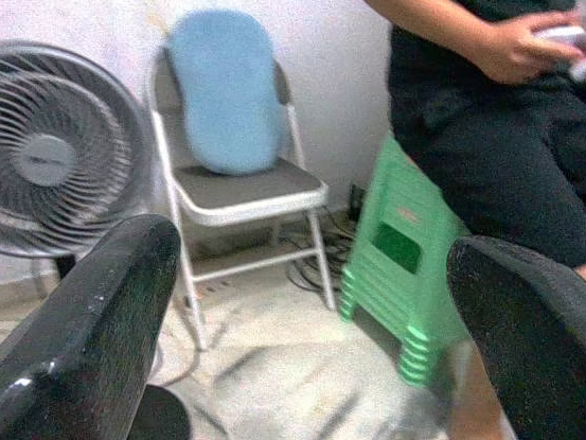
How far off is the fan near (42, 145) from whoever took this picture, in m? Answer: about 0.501 m
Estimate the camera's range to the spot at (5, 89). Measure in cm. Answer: about 47.4 cm
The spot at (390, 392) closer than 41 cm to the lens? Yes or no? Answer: no
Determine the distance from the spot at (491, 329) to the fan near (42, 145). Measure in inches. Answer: about 21.4 in
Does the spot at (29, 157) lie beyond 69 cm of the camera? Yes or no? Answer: no
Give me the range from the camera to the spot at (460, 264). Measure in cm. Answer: about 9.8 cm
